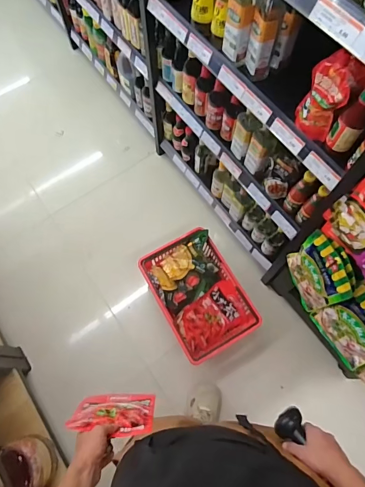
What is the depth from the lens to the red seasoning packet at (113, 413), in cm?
78.2
